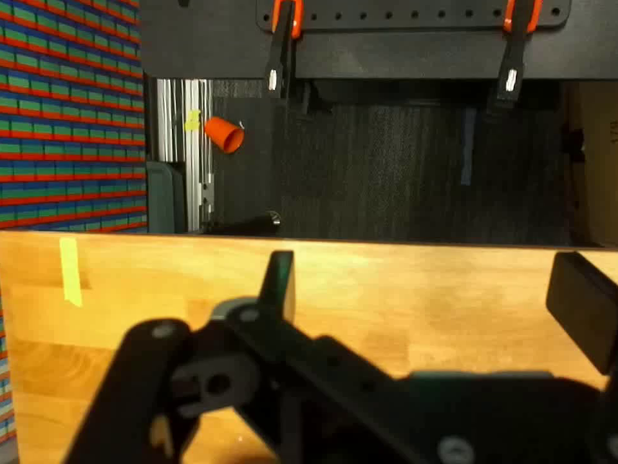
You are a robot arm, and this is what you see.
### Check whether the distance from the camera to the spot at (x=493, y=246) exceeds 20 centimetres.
yes

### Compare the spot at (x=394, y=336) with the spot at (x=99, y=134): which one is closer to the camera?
the spot at (x=394, y=336)

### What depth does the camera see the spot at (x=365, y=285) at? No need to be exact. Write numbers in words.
fifty-two centimetres

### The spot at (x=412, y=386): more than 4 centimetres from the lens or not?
yes

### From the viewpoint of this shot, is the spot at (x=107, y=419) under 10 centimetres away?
yes

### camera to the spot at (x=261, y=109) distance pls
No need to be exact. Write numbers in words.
one hundred fifty-two centimetres

